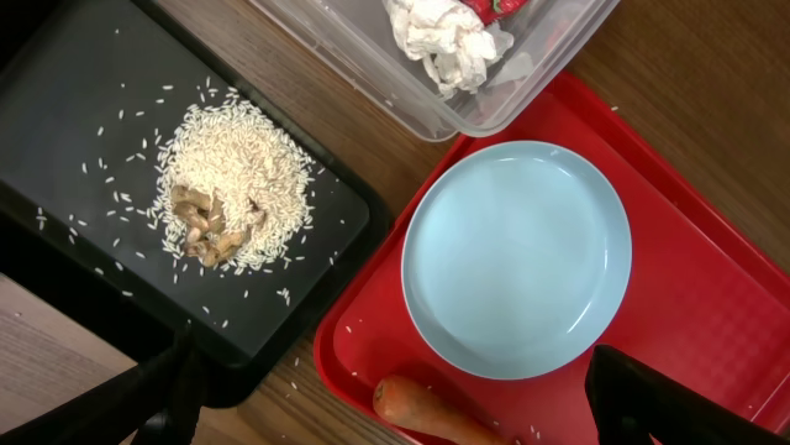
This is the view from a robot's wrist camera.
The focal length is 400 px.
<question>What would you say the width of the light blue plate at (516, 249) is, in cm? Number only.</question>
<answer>18.3</answer>
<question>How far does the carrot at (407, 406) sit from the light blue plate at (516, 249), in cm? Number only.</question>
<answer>14.7</answer>
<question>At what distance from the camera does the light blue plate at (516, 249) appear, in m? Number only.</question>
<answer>0.323</answer>
